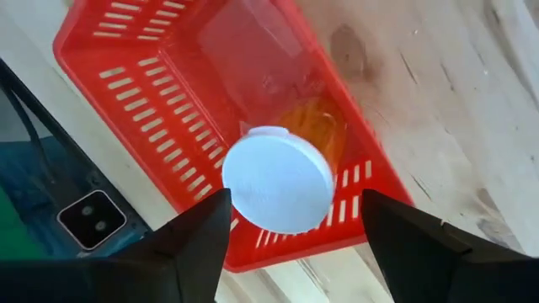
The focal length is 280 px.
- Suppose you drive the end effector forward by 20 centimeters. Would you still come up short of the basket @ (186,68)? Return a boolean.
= false
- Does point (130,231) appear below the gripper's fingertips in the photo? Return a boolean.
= true
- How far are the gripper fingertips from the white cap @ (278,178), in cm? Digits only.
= 1.3
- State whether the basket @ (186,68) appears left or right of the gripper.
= left
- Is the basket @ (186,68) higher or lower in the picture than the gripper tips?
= higher
